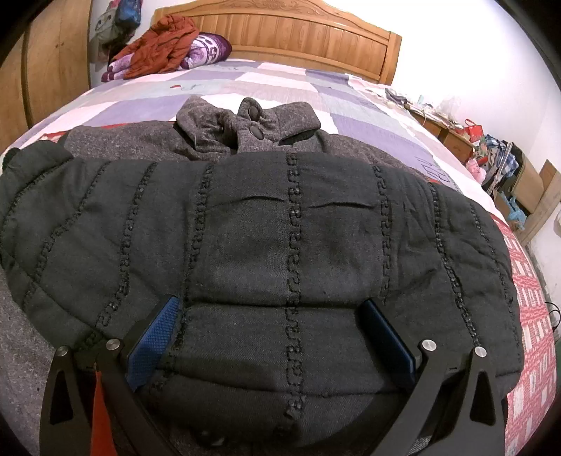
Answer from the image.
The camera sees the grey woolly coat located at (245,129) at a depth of 16 cm.
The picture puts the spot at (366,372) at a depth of 7 cm.
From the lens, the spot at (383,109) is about 72 cm away.
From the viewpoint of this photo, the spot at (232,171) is 12 cm away.
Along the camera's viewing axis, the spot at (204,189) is 12 cm out.
